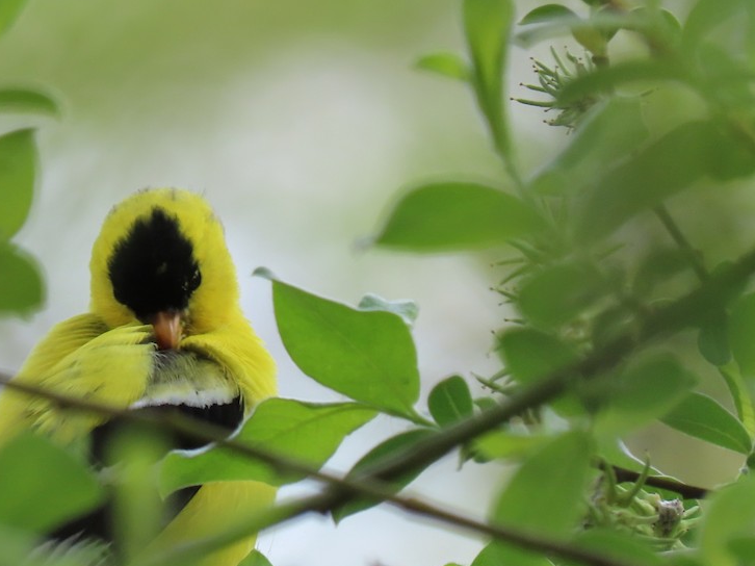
Of pixel x=340, y=343 and the yellow bird, the camera is farther from the yellow bird.
The camera is separated from pixel x=581, y=277 by 162 millimeters.
In camera coordinates, pixel x=600, y=140 has a depth of 160 millimeters.
